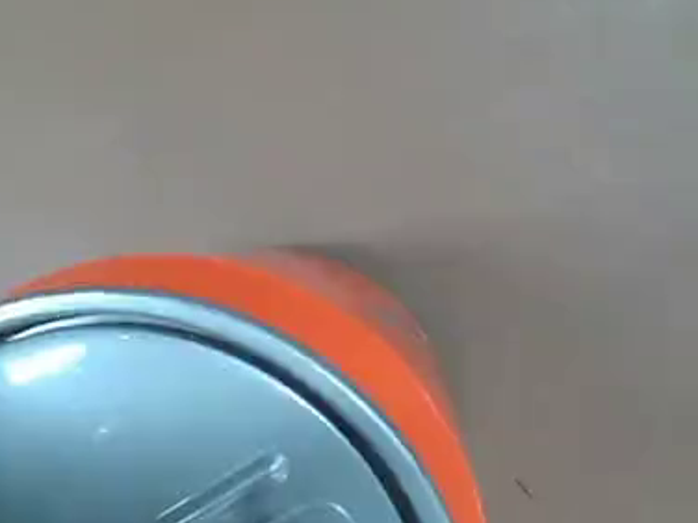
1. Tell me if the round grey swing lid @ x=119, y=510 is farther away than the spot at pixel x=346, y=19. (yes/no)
no
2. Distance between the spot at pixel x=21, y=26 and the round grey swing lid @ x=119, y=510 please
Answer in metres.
I get 0.301 metres.
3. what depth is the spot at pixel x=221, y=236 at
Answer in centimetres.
The depth is 36.1 centimetres.
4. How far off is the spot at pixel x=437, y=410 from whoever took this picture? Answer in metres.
The spot at pixel x=437, y=410 sits about 0.182 metres away.
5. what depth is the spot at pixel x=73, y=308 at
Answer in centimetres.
It's about 14.8 centimetres away.
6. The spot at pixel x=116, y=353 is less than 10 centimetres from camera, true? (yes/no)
no
